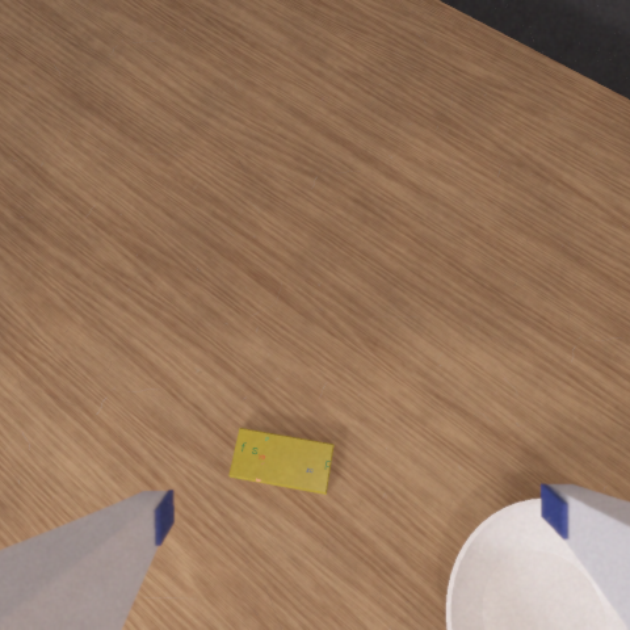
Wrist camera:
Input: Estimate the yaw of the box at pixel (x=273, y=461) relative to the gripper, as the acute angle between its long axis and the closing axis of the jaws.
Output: 11°
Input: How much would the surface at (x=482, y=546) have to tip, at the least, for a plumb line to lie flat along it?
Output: 40°
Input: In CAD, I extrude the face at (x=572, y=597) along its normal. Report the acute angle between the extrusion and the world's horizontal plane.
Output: 90°
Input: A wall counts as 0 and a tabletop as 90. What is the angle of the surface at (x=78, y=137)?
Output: 90°
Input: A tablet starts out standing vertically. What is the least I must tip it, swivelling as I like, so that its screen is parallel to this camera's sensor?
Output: 67°
